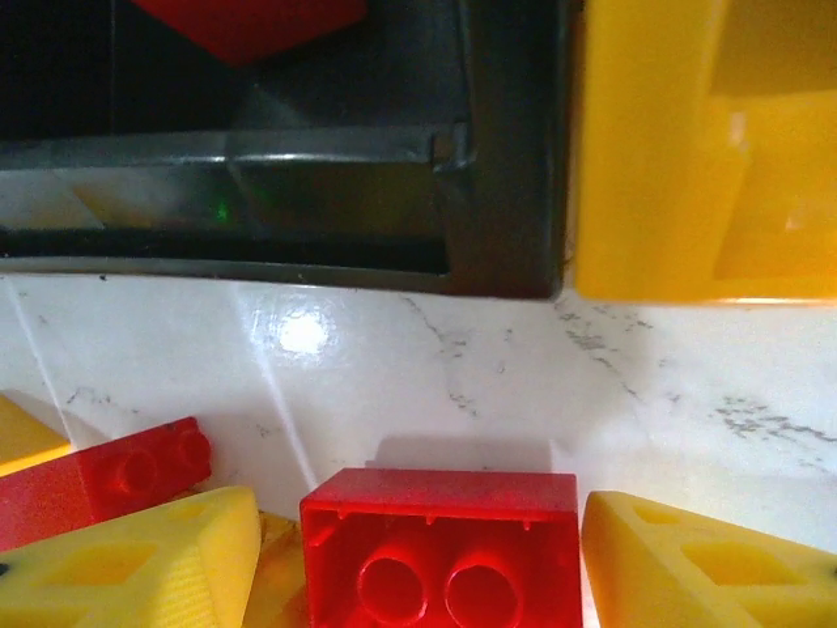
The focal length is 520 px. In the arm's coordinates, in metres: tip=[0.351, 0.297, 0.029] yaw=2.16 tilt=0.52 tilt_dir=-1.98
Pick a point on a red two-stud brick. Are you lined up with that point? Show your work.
Red two-stud brick: at (441, 558)
Spot straight below the gripper: (421, 516)
Gap right in the picture ≈ 0.005 m
Gap up in the picture ≈ -0.006 m
Picture right, in the arm's axes = (cos(yaw), sin(yaw)) = (cos(2.16), sin(2.16)) = (-0.556, 0.831)
Picture up, in the arm's axes = (-sin(yaw), cos(yaw)) = (-0.831, -0.556)
Move = gap right × picture right + gap up × picture up = 0.005 × (-0.556, 0.831) + (-0.006) × (-0.831, -0.556) = (0.002, 0.007) m
Target = tip + move = (0.351, 0.297) + (0.002, 0.007) = (0.353, 0.304) m
Length of the move = √(0.002² + 0.007²) = 0.007 m
Lined up (within 0.02 m)? 0.007 < 0.02, so yes
